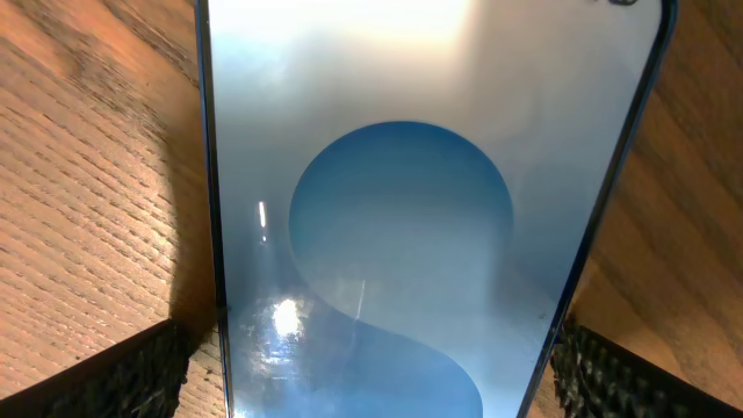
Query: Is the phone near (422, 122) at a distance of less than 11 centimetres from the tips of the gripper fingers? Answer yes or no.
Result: yes
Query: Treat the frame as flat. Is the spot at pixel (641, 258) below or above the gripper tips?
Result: above
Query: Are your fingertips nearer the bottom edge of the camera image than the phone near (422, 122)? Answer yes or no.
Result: yes
